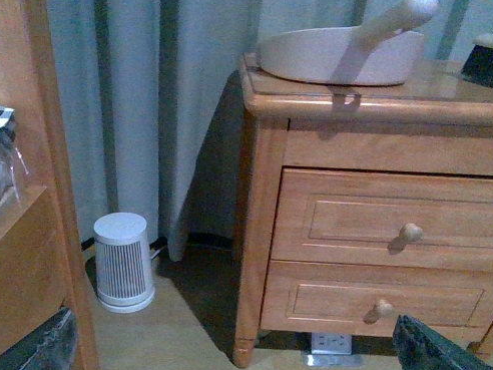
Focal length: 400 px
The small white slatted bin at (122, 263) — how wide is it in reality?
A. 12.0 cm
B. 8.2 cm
A
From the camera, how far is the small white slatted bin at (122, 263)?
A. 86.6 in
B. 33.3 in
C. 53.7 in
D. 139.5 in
B
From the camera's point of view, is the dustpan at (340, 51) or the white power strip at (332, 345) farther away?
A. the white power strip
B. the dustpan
A
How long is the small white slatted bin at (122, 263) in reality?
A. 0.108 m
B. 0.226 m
B
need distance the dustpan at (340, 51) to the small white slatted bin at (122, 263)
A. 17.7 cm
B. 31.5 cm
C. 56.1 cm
C
